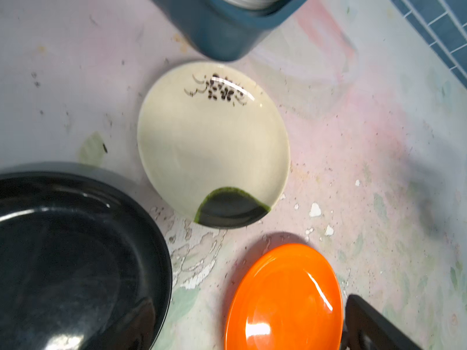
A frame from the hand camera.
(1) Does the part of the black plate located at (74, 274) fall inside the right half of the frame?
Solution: no
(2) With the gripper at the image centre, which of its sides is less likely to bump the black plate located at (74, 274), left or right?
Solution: right
